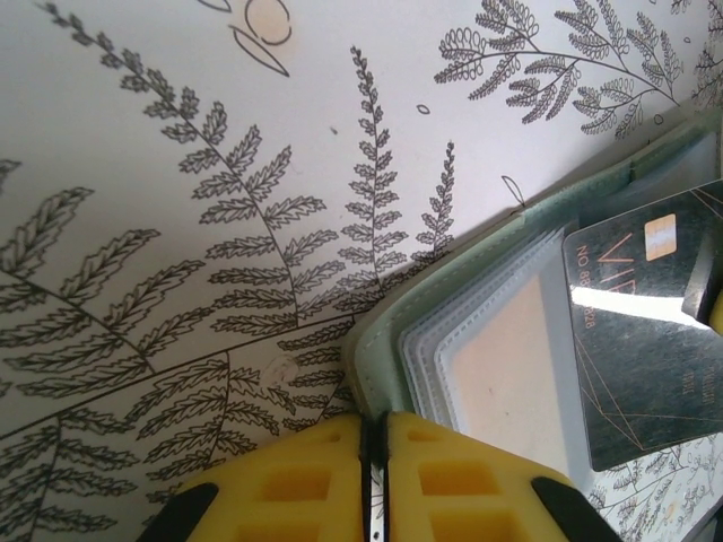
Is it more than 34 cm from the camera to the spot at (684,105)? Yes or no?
no
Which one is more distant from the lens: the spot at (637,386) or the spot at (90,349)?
the spot at (637,386)
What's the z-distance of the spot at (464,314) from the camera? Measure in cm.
approximately 9.5 cm
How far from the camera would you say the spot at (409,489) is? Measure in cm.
approximately 6.1 cm
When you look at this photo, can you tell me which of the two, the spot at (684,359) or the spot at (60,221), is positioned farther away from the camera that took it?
the spot at (684,359)
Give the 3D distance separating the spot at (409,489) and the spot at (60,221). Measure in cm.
approximately 5.9 cm
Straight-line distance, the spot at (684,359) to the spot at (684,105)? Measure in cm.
approximately 8.7 cm
